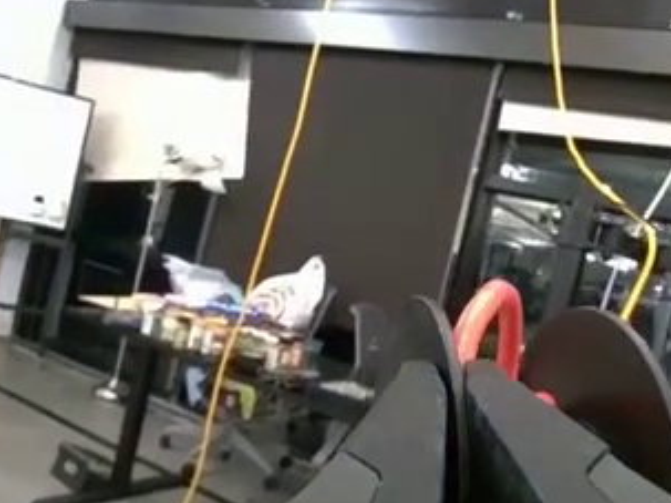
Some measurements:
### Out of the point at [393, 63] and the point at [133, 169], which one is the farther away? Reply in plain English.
Comparing the point at [133, 169] and the point at [393, 63], the more distant object is the point at [133, 169].

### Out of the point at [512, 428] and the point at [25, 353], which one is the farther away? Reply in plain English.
Comparing the point at [25, 353] and the point at [512, 428], the more distant object is the point at [25, 353].

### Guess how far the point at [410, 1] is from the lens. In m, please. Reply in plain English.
Measured from the camera, the point at [410, 1] is 3.81 m away.

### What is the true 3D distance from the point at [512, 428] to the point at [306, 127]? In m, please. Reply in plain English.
The point at [512, 428] and the point at [306, 127] sit about 3.98 m from each other.

